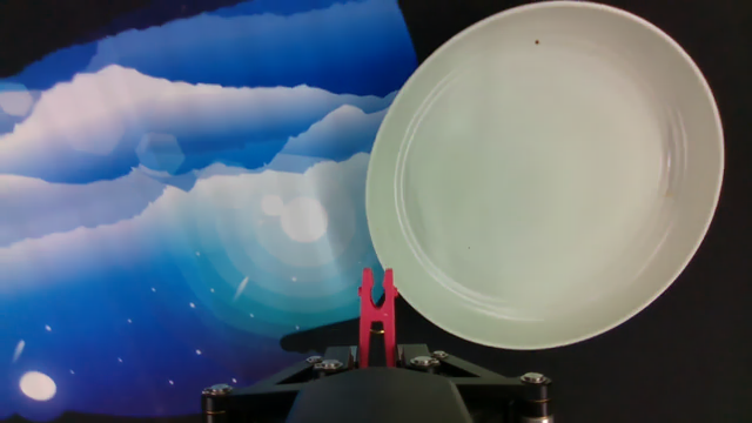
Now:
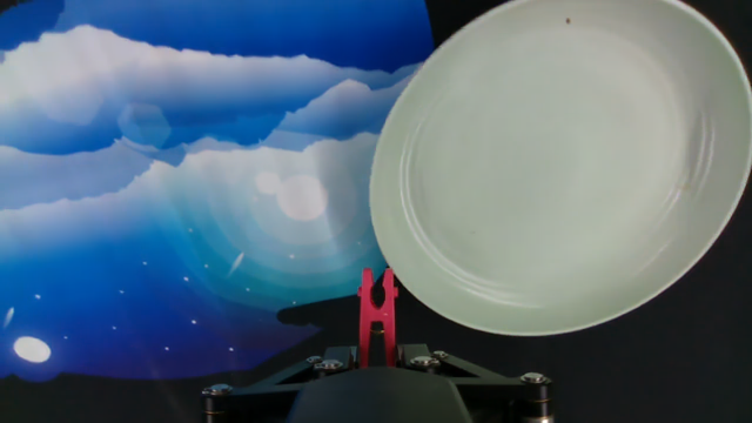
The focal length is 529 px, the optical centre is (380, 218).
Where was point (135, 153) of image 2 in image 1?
[150, 179]
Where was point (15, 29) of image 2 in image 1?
[53, 71]
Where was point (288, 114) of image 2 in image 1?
[290, 139]
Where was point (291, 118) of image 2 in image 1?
[294, 142]
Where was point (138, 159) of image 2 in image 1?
[152, 185]
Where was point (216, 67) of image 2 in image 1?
[227, 98]
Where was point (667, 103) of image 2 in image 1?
[635, 116]
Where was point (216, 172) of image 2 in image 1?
[224, 196]
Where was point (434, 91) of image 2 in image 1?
[420, 106]
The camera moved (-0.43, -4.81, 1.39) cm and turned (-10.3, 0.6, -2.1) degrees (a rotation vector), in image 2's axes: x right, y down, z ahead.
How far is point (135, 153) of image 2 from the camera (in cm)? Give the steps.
Match in image 1: (150, 179)
Lens distortion: small
With the camera's turn undone = (150, 179) rotated by (10.3, -0.6, 2.1) degrees = (139, 72)
Parallax in y = 72 − 153 = -81 px
Pixels from centre = 72 − 218 = -146 px
Depth = (focal length × move down − pixels from centre × move ahead) / parallax = (529 × (-4.81) − (-146) × 1.39) / (-81) = (-2544.49 − (-202.94)) / (-81) = -2341.55 / (-81) = 28.9 cm
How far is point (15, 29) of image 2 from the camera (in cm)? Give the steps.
Match in image 1: (53, 71)
Lens distortion: small
With the camera's turn undone = (53, 71) rotated by (10.3, -0.6, 2.1) degrees = (29, -53)
Parallax in y = -53 − 29 = -82 px
Pixels from centre = -53 − 218 = -271 px
Depth = (focal length × move down − pixels from centre × move ahead) / parallax = (529 × (-4.81) − (-271) × 1.39) / (-82) = (-2544.49 − (-376.69)) / (-82) = -2167.8 / (-82) = 26.4 cm
